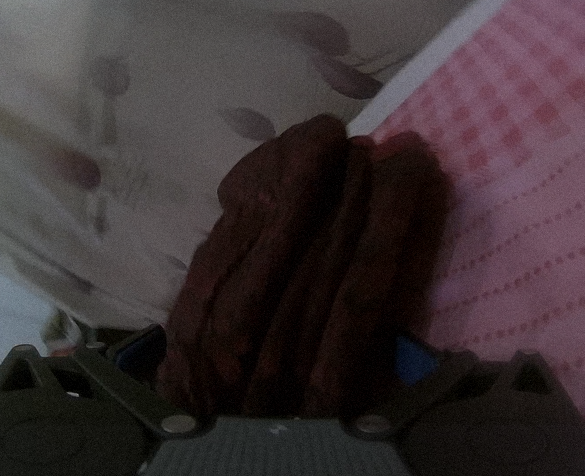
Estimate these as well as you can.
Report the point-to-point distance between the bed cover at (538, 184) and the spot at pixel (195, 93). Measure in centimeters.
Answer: roughly 42.4 cm
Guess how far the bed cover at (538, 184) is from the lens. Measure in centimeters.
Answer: roughly 10.8 cm
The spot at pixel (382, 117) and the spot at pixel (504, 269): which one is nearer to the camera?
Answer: the spot at pixel (504, 269)
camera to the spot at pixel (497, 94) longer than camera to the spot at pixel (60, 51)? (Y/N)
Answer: N
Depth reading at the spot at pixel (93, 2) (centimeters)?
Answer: roughly 29.9 cm
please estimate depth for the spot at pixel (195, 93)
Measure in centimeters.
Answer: roughly 41.3 cm
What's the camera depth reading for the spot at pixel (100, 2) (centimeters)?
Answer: roughly 29.9 cm
